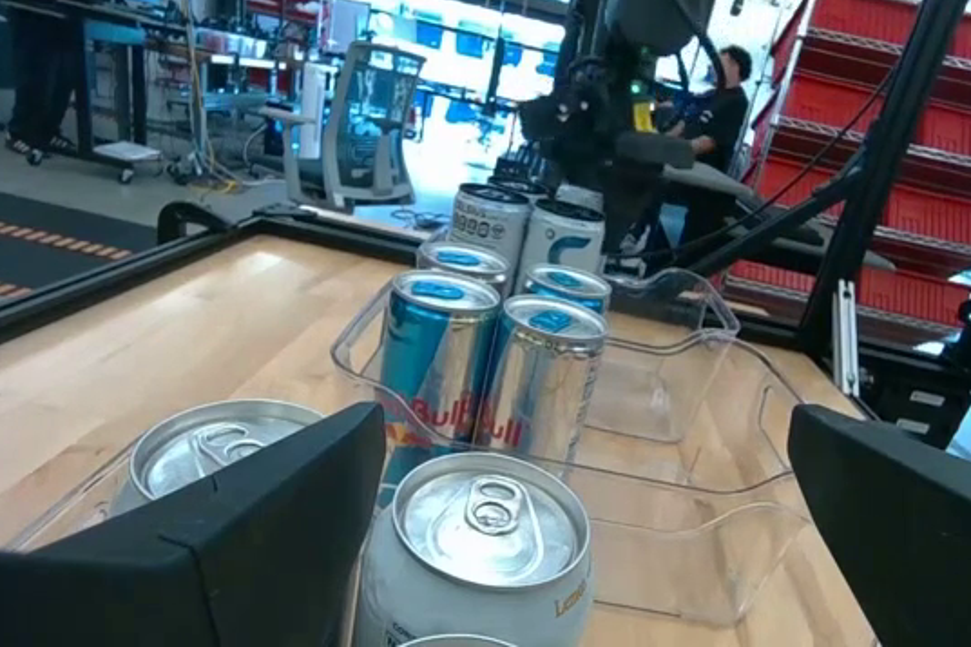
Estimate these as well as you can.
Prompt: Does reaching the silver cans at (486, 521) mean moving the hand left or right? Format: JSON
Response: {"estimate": "left"}

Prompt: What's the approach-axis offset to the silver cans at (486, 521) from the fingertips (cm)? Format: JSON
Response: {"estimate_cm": 3.9}

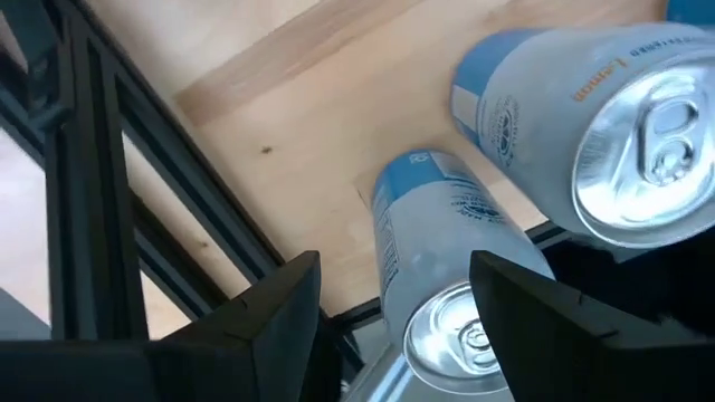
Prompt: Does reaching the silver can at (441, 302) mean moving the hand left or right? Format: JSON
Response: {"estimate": "right"}

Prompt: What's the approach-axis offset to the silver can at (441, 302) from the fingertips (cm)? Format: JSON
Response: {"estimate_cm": 0.8}

